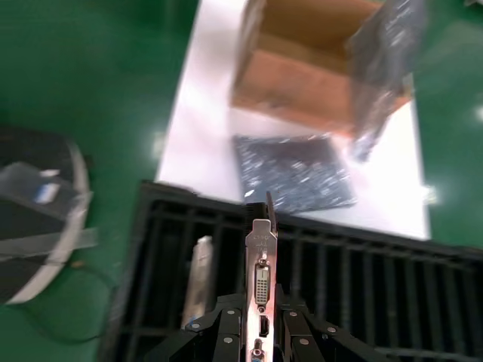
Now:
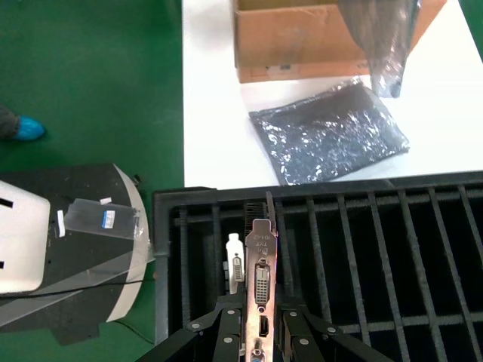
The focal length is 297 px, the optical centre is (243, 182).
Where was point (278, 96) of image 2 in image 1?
[260, 128]
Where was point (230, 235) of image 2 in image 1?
[201, 238]
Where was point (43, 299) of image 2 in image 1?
out of view
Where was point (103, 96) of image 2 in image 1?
[74, 67]
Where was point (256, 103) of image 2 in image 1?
[237, 127]
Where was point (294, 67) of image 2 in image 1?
[280, 109]
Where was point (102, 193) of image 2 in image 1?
[46, 164]
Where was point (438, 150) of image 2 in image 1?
[374, 212]
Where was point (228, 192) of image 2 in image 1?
[206, 200]
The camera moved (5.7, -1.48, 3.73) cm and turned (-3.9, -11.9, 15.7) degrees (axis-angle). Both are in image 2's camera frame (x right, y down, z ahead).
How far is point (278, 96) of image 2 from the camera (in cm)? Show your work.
Same point in image 1: (260, 128)
Lens distortion: small
Corrected for the turn = (260, 128) rotated by (3.9, 11.9, -15.7) degrees = (304, 94)
Shift in x = 304 - 278 = 26 px
Pixels from centre = 304 - 243 = 61 px
Depth = (focal length × move right - pixels from centre × move ahead) / shift = (297 × 5.7 - 61 × 3.73) / 26 = (1692.9 - 227.53) / 26 = 1465.37 / 26 = 56.4 cm
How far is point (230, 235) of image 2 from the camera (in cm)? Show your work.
Same point in image 1: (201, 238)
Lens distortion: small
Corrected for the turn = (201, 238) rotated by (3.9, 11.9, -15.7) degrees = (276, 218)
Shift in x = 276 - 230 = 46 px
Pixels from centre = 276 - 243 = 33 px
Depth = (focal length × move right - pixels from centre × move ahead) / shift = (297 × 5.7 - 33 × 3.73) / 46 = (1692.9 - 123.09) / 46 = 1569.81 / 46 = 34.1 cm
